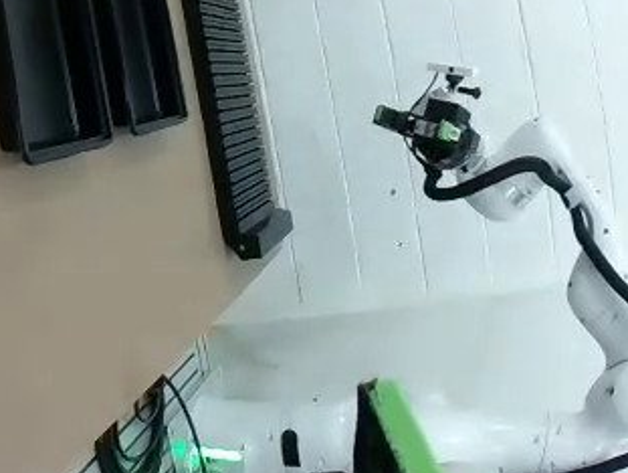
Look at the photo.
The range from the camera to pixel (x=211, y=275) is eighty-six centimetres.
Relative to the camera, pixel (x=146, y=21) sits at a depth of seventy-three centimetres.
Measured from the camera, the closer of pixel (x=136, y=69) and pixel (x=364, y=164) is pixel (x=136, y=69).
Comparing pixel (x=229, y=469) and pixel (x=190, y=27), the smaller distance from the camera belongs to pixel (x=190, y=27).
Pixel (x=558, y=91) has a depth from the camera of one hundred ninety-three centimetres.
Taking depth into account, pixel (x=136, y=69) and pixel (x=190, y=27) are nineteen centimetres apart.
